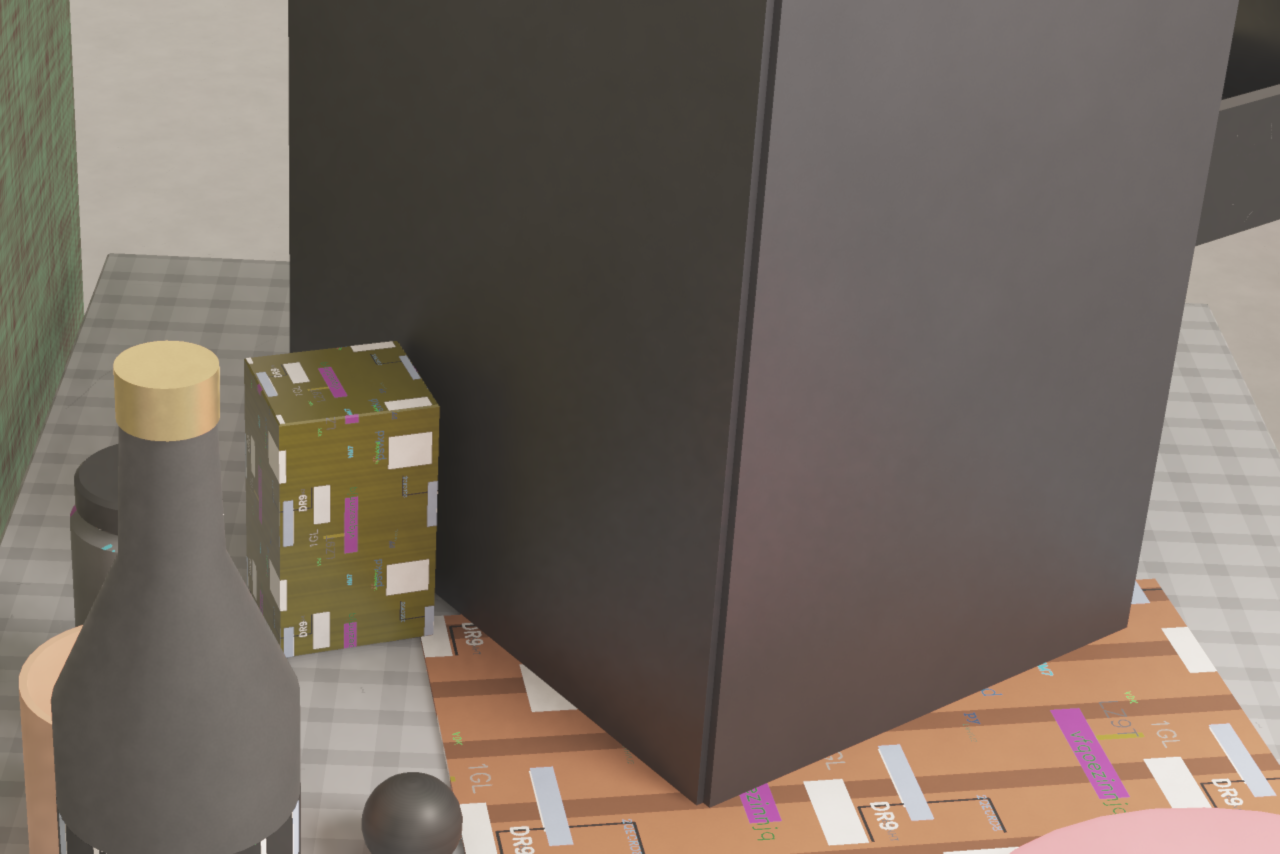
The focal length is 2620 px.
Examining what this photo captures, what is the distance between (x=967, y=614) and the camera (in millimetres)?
1134

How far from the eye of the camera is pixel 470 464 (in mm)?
1153

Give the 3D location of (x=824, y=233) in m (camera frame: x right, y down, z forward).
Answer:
(0.069, -0.072, 0.974)

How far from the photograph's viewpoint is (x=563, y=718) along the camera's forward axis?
112.7cm

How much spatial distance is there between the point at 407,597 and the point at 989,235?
12.28 inches

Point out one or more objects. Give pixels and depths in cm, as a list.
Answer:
- box [341,496]: 112.4 cm

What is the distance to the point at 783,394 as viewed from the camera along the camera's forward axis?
39.27 inches

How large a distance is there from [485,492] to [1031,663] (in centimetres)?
25.9

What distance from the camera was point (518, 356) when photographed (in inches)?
43.26

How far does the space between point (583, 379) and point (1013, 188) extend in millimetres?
189

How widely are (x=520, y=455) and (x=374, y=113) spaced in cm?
16.4

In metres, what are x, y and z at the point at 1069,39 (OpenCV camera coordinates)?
(0.167, -0.150, 1.015)

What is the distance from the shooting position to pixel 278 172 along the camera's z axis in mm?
3279

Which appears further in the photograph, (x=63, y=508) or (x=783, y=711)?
(x=63, y=508)

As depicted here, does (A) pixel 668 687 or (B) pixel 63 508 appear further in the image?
(B) pixel 63 508

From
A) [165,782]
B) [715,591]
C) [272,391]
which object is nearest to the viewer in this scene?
[165,782]

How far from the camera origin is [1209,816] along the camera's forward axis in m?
1.058

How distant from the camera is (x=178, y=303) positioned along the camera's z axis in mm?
1459
